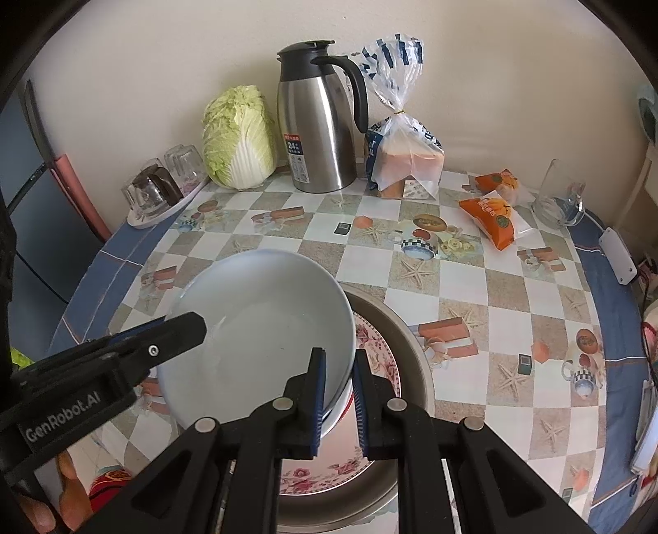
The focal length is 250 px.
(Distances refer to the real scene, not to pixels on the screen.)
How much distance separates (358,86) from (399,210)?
208 mm

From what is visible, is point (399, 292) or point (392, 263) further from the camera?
point (392, 263)

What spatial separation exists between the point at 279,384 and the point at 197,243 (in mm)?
367

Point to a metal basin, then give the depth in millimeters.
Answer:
(411,348), 203 millimeters

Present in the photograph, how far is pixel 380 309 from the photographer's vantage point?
9.06 inches

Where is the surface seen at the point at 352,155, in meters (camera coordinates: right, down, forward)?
(0.033, -0.243, 0.413)

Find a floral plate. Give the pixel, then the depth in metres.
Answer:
(369,341), 0.224 metres

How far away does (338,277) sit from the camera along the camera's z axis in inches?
12.78

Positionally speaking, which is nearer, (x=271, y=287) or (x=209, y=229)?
(x=271, y=287)

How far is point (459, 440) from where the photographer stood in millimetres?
61

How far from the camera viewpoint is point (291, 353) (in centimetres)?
14.7

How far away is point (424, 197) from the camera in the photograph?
39.4 centimetres

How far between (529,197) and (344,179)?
1.202ft

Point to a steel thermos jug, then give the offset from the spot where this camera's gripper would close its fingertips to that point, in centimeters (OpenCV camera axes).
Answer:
[316,123], offset (-2.8, -30.0, 20.9)

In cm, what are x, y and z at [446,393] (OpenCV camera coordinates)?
(11.7, 10.8, 22.7)

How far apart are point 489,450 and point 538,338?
0.927ft

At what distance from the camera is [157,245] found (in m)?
0.422

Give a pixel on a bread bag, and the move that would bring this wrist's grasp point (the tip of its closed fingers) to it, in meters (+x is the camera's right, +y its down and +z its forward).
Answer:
[407,152], offset (0.106, -0.236, 0.189)

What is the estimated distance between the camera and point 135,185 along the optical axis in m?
0.423

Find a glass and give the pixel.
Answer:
(559, 197)

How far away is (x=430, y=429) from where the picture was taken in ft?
0.208

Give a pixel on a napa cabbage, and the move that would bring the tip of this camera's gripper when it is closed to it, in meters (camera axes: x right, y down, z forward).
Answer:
[239, 135], offset (-0.165, -0.302, 0.226)

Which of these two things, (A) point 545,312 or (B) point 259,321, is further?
(A) point 545,312
